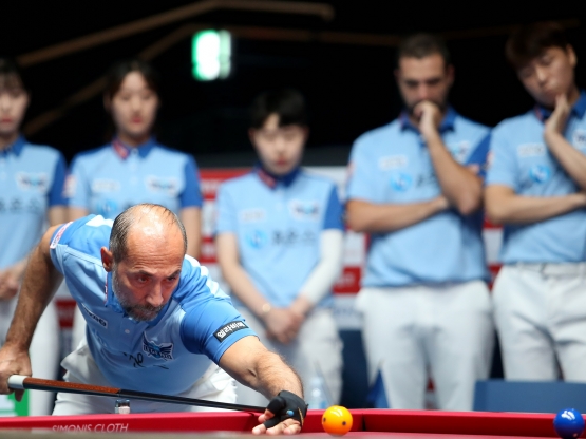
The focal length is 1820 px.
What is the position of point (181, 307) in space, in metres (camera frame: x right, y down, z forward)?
(-0.32, 0.25, 5.15)

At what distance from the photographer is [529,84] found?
7696mm

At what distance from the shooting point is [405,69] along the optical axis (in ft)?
26.2

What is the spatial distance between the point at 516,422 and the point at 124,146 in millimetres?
4258

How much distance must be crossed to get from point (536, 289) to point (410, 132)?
113 cm

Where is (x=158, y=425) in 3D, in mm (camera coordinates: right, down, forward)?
(-336, 517, 4556)

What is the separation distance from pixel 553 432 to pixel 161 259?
3.64 feet

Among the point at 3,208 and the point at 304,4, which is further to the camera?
the point at 304,4

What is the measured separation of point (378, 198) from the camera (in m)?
8.06

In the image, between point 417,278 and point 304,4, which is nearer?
point 417,278

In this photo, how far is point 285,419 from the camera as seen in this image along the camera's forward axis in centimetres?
420

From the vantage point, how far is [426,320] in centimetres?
766

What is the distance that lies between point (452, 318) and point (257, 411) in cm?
305

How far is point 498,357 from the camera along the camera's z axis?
911 cm

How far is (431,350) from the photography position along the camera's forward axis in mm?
7696

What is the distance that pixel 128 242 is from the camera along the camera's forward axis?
4809 mm

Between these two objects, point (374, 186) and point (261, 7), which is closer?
point (374, 186)

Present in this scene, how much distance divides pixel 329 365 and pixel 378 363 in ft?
1.33

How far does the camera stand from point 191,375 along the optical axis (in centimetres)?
579

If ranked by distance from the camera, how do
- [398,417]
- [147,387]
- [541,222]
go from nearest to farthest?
[398,417]
[147,387]
[541,222]

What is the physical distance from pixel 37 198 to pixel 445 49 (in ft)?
6.73

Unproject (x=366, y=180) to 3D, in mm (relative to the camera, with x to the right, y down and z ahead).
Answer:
(329, -172, 8112)

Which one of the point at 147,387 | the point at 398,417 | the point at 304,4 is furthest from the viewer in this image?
the point at 304,4
